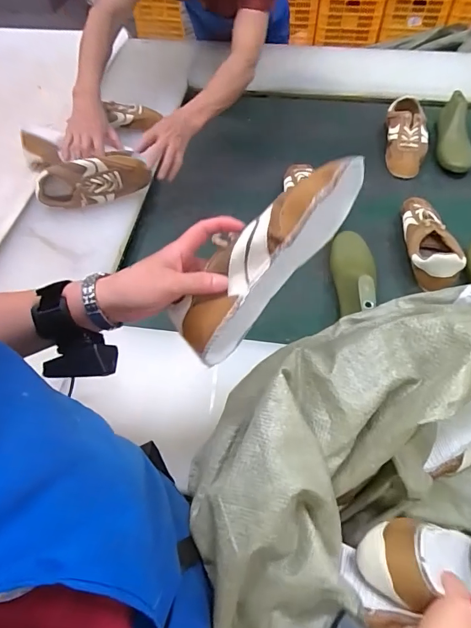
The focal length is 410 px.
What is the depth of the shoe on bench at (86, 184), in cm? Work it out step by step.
Endpoints: (35, 191), (150, 172)
Real span ~ 23.8 cm
Apparent span = sqrt((150 - 35)**2 + (191 - 172)**2) = 117 px
Depth = focal length * real span / apparent span = 410 * 23.8 / 117 = 83.4 cm
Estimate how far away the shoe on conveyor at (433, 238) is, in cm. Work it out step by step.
Endpoints: (416, 196), (443, 288)
Real span ~ 18.9 cm
Apparent span = sqrt((443 - 416)**2 + (288 - 196)**2) = 96 px
Depth = focal length * real span / apparent span = 410 * 18.9 / 96 = 80.7 cm
